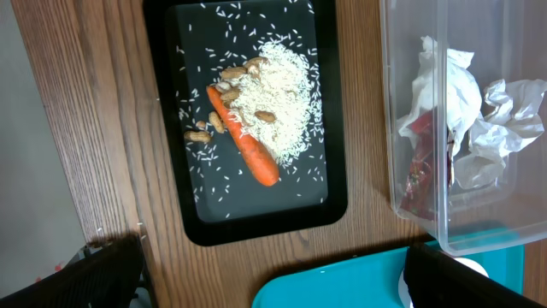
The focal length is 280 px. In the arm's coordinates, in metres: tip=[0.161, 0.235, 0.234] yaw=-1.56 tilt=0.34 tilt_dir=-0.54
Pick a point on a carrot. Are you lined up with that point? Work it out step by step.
Carrot: at (244, 138)
Where the gripper would land: (237, 150)
Offset right in the image ~ 0.006 m
Offset up in the image ~ 0.017 m
Image right, in the arm's axes = (cos(yaw), sin(yaw)) = (cos(-1.56), sin(-1.56)) = (0.011, -1.000)
Image up, in the arm's axes = (-sin(yaw), cos(yaw)) = (1.000, 0.011)
Move = offset right * image right + offset up * image up = 0.006 * (0.011, -1.000) + 0.017 * (1.000, 0.011) = (0.017, -0.006) m
New position = tip + move = (0.161, 0.235) + (0.017, -0.006) = (0.178, 0.229) m
Distance to move = sqrt(0.017**2 + (-0.006)**2) = 0.018 m
Lined up (within 0.02 m)? 0.018 < 0.02, so yes
